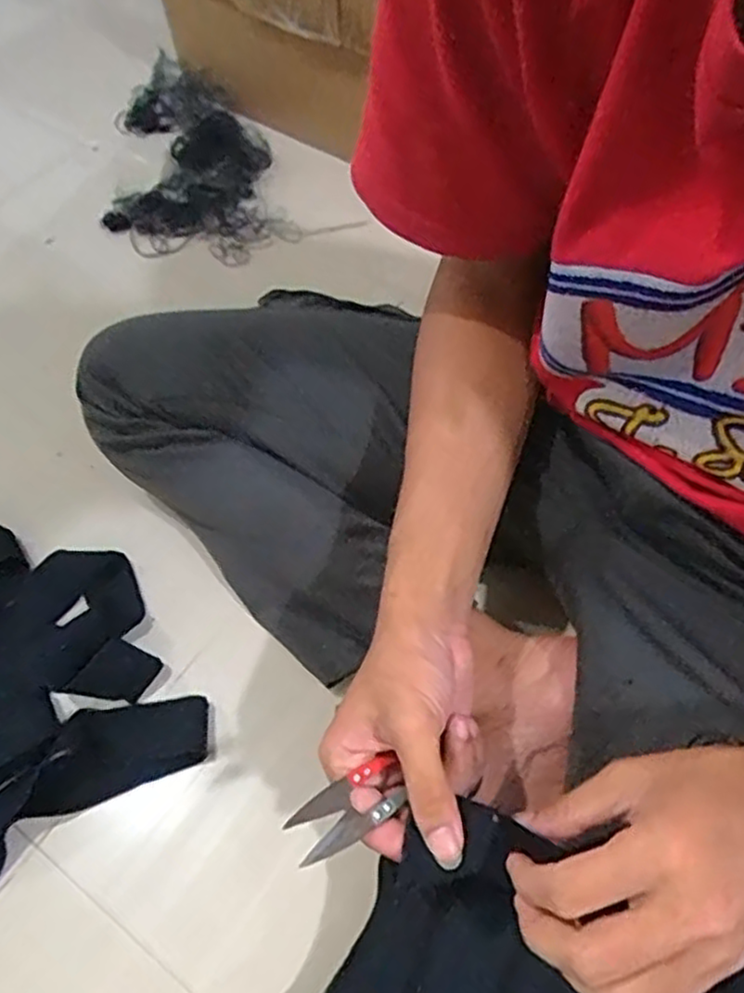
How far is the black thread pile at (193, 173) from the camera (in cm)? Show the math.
Edges: (161, 50), (161, 256)
Actual span ≈ 25.1 cm
Apparent span = 256 - 50 = 206 px
Focal length ≈ 710 px
Distance = focal length * actual span / apparent span = 710 * 25.1 / 206 = 86.5 cm
